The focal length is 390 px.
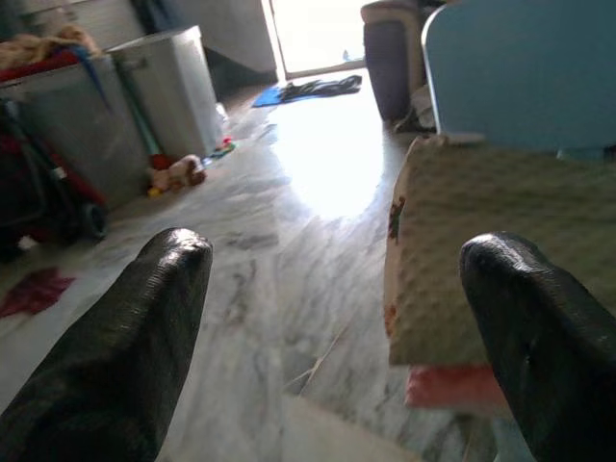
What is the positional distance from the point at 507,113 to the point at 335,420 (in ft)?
1.99

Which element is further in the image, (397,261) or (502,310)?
(397,261)

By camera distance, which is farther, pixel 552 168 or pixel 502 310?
pixel 552 168

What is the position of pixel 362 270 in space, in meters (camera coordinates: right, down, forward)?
(0.134, 0.106, 1.059)

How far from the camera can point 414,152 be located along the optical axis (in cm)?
50.2

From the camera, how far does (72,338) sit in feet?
0.20

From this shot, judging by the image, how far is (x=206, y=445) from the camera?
761mm

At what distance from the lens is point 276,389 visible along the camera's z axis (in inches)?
32.51

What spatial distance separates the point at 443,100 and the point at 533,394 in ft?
1.53

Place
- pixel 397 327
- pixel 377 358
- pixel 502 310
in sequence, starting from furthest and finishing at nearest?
1. pixel 377 358
2. pixel 397 327
3. pixel 502 310

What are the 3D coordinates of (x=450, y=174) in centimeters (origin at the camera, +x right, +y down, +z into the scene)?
(16.7, -6.8, 47.6)

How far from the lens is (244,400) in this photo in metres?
0.82

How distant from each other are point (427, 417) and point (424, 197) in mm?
456

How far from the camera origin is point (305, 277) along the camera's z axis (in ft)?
3.55

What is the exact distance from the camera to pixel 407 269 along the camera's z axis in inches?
17.24

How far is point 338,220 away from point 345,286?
0.30 m

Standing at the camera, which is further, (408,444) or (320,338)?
(320,338)

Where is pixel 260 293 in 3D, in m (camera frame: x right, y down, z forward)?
(-0.140, 0.167, 1.065)

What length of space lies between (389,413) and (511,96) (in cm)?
58.1

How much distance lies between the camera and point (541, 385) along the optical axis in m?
0.07

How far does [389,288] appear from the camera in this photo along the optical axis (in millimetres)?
453

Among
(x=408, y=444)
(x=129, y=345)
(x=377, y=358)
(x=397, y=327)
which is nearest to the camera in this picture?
(x=129, y=345)

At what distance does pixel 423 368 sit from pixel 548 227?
20.5 cm
